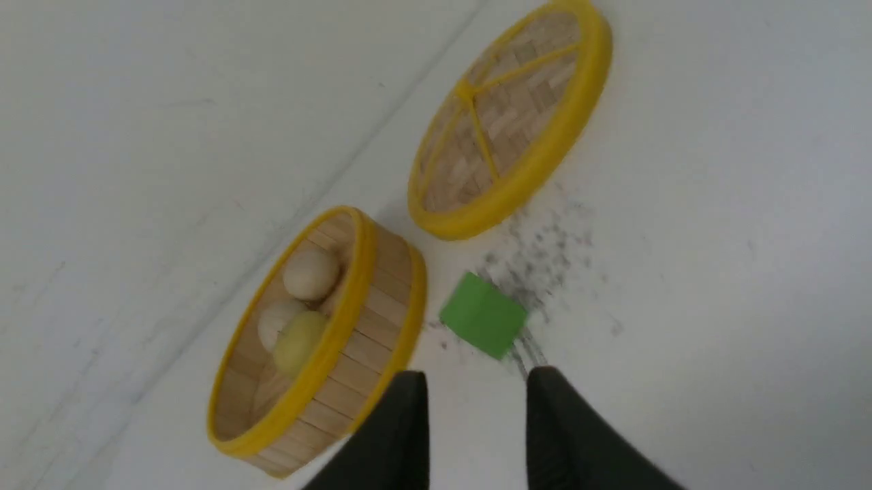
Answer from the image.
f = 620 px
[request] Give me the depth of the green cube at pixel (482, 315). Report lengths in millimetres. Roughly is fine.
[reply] 367 millimetres
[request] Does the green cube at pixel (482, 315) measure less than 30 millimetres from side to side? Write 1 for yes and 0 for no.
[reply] 0
